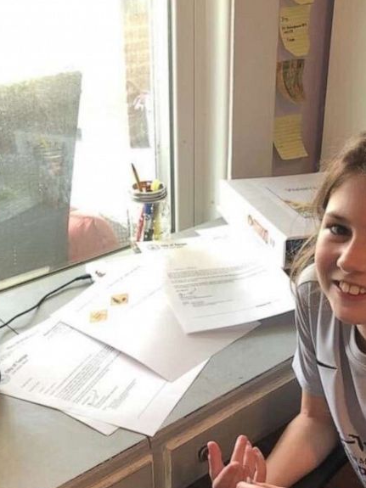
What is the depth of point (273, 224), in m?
1.288
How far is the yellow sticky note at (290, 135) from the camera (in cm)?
147.3
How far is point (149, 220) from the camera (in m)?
1.365
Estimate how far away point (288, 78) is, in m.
1.418
